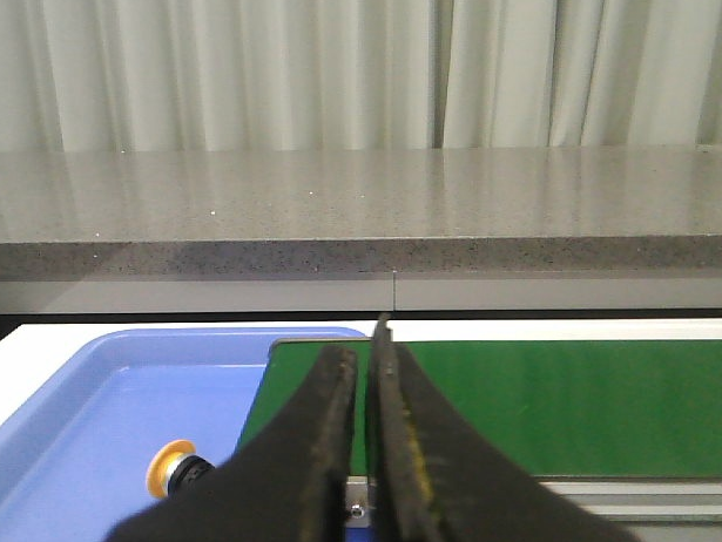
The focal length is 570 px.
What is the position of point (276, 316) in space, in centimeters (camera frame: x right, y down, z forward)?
(-9.6, 5.1, 65.7)

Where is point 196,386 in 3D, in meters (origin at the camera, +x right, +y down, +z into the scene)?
(-0.145, 0.102, 0.517)

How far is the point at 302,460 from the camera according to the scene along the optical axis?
0.075 m

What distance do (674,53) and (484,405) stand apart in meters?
1.041

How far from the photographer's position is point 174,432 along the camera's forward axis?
0.457 m

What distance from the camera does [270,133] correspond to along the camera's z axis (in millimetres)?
1191

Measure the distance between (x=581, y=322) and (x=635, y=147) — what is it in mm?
679

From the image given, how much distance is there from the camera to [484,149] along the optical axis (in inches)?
45.76

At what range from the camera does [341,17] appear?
110.2 cm

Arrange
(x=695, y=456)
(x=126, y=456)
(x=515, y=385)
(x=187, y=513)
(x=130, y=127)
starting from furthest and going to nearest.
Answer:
(x=130, y=127)
(x=126, y=456)
(x=515, y=385)
(x=695, y=456)
(x=187, y=513)

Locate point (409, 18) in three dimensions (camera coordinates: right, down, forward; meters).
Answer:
(0.094, -0.492, 1.106)

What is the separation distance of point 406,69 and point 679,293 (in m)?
0.718

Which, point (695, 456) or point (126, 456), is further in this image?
point (126, 456)

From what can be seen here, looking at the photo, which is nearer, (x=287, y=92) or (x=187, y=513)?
(x=187, y=513)

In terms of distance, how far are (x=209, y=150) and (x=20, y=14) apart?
421mm

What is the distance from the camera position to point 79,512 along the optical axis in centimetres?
38.1

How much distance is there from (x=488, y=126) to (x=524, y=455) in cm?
97.2

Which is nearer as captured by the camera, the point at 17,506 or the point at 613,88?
the point at 17,506

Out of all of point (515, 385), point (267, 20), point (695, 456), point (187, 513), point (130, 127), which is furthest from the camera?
point (130, 127)

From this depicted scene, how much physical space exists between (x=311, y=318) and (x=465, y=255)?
0.615 feet

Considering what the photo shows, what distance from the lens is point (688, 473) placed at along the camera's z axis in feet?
0.989

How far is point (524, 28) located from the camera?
3.578 ft

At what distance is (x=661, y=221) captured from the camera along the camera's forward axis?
63.6 cm
